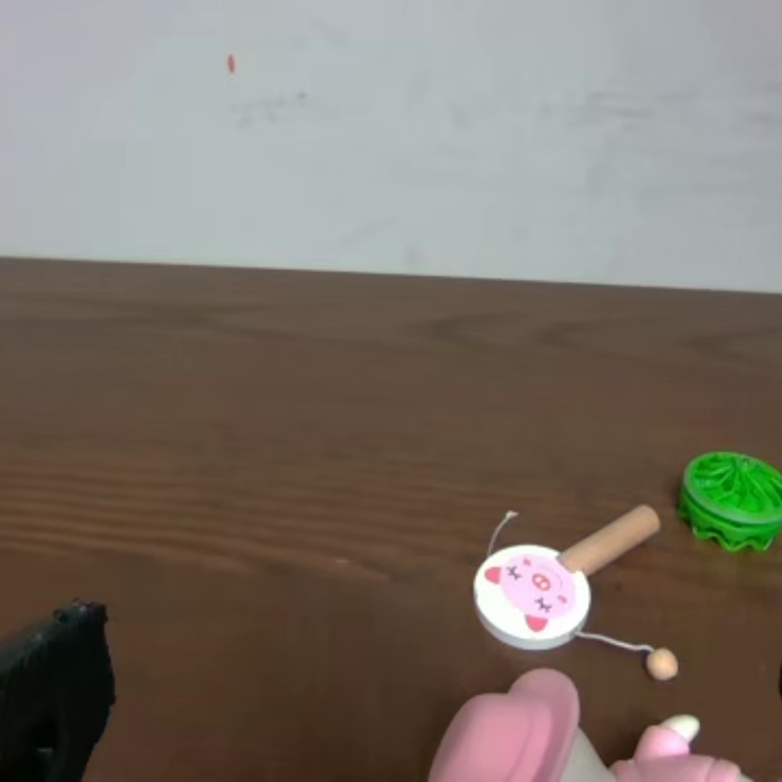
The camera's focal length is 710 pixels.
**If someone wrongly assumed the wooden handle and the pink toy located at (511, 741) were equally far from the camera, would they overestimate or underestimate how big the wooden handle is compared with the pink toy?**
underestimate

**Of the wooden handle or the pink toy, which one would someone be wrong to call the one on the left in this photo?**
the wooden handle

**Which of the pink toy or the wooden handle would come nearer the other if slid leftward in the camera's view?**
the wooden handle

